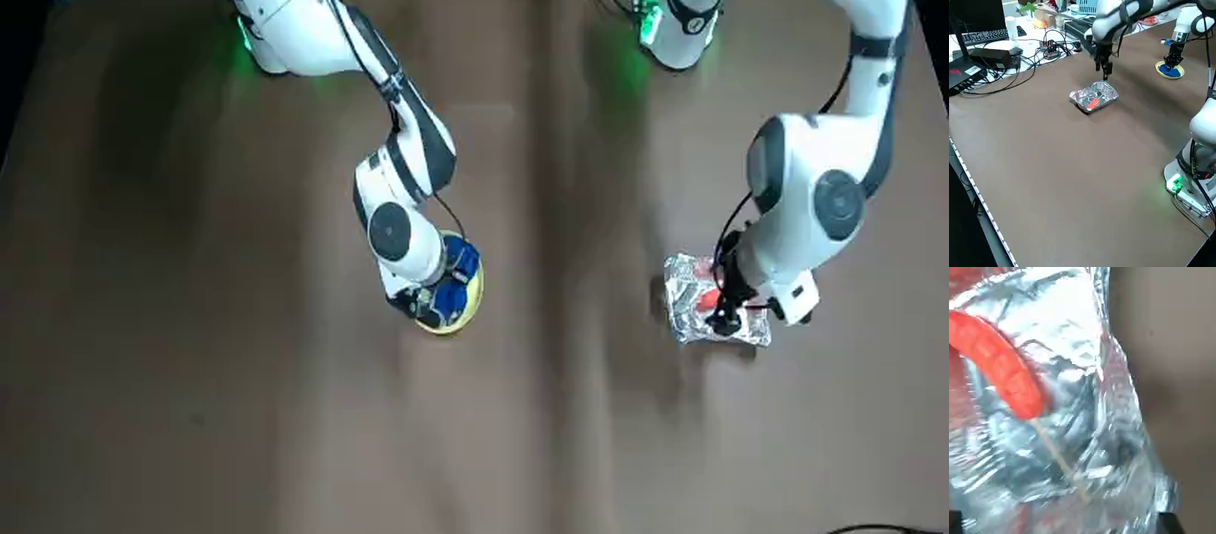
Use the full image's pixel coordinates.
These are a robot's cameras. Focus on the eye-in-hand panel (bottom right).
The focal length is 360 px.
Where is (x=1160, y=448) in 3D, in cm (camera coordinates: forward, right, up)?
(28.1, 6.1, -3.8)

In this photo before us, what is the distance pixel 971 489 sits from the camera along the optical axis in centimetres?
27.2

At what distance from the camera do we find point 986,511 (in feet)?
0.899

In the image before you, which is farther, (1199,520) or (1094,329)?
(1199,520)

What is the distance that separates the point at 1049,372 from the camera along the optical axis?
265 millimetres

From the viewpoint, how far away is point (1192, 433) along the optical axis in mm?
277

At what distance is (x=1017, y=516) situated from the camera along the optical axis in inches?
10.90

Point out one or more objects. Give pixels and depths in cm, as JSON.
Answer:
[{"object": "sausages", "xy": [992, 361], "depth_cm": 25.7}, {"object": "wrinkled aluminum foil pan", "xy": [1088, 481], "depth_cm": 27.2}]

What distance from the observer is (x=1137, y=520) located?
0.253 metres

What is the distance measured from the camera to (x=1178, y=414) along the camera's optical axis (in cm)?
27.5

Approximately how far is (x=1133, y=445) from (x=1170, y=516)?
12.5 centimetres

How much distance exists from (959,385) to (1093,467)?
0.117 meters

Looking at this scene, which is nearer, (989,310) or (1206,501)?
(989,310)

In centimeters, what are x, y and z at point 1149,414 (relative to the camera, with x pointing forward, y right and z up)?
(27.5, 5.1, -1.1)

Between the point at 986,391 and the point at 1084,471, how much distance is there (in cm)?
9.6

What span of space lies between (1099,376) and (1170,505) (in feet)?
0.333

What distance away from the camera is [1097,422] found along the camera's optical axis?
0.867 feet

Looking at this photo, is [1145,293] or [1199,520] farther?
[1199,520]
